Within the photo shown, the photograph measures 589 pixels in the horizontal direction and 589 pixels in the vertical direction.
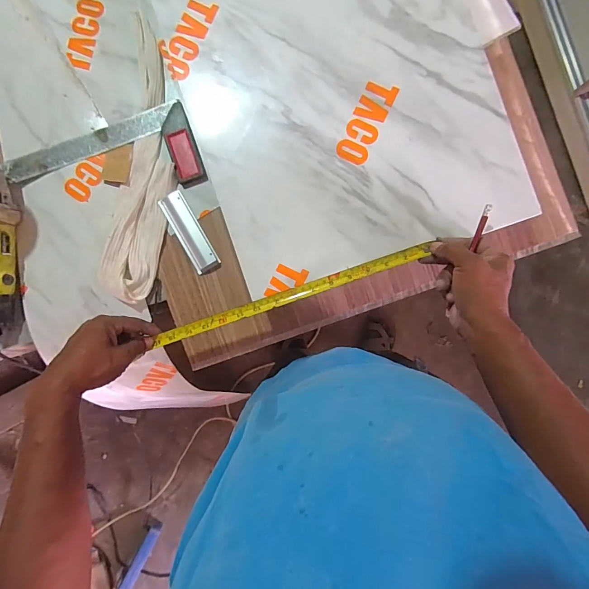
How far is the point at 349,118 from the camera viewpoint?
475 mm

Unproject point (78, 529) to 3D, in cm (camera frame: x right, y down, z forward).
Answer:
(-21.5, 23.3, 35.1)

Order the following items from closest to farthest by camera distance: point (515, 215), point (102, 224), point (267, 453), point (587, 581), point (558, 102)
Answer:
point (587, 581), point (267, 453), point (515, 215), point (102, 224), point (558, 102)

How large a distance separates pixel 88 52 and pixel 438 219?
1.959ft

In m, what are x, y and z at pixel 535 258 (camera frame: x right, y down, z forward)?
(0.889, -0.131, 1.304)

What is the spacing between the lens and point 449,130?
0.47 m

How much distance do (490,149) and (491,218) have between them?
0.09 m

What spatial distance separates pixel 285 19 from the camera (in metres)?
0.48

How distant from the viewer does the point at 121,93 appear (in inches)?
21.87

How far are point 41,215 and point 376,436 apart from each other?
0.59 meters

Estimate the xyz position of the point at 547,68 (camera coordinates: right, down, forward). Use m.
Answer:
(0.927, -0.827, 1.296)

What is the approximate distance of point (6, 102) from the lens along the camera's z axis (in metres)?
0.57

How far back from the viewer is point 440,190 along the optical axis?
47.0cm

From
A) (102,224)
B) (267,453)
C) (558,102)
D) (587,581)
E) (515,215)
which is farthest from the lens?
(558,102)

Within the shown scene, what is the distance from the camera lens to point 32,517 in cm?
33.0

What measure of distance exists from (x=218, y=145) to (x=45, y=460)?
1.373ft

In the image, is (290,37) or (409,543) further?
(290,37)

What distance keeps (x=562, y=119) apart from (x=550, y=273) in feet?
1.86

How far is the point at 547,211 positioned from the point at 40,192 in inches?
30.71

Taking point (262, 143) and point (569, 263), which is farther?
point (569, 263)

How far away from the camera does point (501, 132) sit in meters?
0.46

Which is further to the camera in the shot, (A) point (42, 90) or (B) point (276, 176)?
(A) point (42, 90)

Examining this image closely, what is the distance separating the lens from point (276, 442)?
0.28 meters
